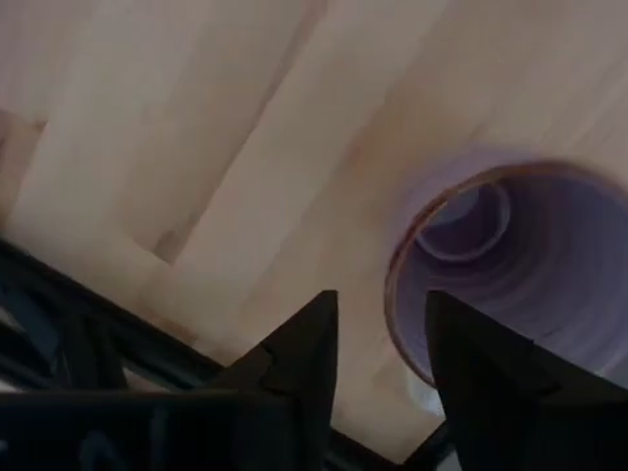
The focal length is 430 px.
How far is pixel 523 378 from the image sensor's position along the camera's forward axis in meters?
0.060

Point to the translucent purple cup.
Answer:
(533, 262)

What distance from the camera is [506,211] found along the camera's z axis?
0.223m

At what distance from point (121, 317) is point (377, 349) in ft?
0.529

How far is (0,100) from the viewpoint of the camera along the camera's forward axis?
23.5cm

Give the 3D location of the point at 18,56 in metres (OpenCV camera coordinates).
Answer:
(-0.150, -0.091, 0.227)

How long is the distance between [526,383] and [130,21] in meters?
0.236

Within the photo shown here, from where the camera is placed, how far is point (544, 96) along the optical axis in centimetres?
21.1

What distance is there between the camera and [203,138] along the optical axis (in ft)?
0.765

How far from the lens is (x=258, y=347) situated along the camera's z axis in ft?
0.235

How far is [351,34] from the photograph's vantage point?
0.687 feet

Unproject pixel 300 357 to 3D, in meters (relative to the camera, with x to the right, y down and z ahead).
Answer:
(-0.002, 0.020, 0.068)

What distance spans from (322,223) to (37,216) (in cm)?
16.6

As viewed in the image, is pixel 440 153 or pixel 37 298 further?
pixel 37 298

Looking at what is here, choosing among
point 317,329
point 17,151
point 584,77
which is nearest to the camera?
point 317,329

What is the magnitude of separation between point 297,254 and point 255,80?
0.098 m

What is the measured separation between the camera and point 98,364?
230 millimetres

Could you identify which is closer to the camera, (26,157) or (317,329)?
(317,329)
